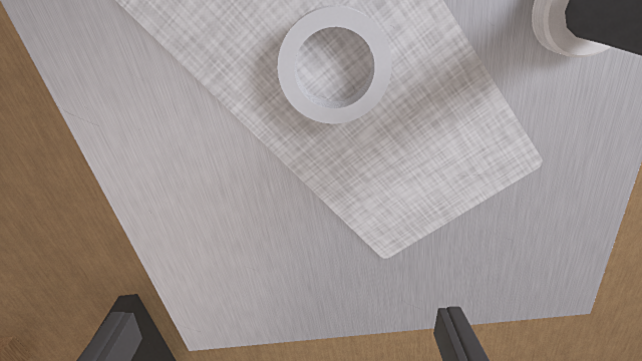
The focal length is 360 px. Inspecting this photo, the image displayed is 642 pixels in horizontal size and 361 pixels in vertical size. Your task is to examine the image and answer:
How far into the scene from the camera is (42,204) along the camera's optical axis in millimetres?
1503

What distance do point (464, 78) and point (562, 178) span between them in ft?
0.610

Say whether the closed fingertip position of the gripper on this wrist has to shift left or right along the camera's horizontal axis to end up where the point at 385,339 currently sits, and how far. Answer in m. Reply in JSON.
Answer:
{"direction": "right", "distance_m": 0.362}

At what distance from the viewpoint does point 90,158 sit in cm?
41.7

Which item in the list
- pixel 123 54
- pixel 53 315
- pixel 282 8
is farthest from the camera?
pixel 53 315

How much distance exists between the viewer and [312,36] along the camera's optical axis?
13.61 inches

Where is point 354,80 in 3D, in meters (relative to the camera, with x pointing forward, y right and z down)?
(0.367, 0.035, -0.103)

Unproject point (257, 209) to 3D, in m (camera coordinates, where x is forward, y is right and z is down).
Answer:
(0.452, -0.081, 0.036)

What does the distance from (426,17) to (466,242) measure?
291 mm

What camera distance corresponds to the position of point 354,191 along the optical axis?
434 millimetres

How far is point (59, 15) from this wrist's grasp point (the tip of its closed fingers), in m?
0.392

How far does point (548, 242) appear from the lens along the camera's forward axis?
0.477 metres

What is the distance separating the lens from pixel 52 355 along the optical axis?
202.5cm

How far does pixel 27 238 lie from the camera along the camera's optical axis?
5.236ft

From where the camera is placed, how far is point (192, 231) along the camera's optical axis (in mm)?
470

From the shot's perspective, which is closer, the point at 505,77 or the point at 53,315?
the point at 505,77

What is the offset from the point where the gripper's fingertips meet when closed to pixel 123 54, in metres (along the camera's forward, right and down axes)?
(0.258, -0.188, -0.166)

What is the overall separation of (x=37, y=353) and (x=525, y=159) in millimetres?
2636

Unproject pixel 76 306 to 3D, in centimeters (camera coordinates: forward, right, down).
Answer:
(181.9, -124.5, 64.1)

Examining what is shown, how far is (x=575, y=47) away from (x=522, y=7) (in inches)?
2.41

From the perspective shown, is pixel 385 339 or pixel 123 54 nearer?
pixel 123 54

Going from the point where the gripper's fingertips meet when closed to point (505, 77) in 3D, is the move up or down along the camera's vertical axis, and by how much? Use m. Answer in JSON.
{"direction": "up", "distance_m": 0.146}

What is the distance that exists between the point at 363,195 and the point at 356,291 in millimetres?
170

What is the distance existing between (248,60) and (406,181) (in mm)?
224

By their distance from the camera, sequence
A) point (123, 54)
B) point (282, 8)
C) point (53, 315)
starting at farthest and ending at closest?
point (53, 315)
point (123, 54)
point (282, 8)

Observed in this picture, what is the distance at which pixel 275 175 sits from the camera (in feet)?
1.402
